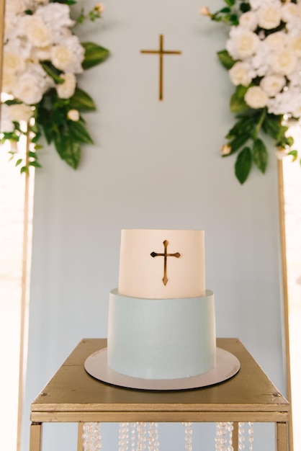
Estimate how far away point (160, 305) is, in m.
0.728
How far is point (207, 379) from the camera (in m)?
0.703
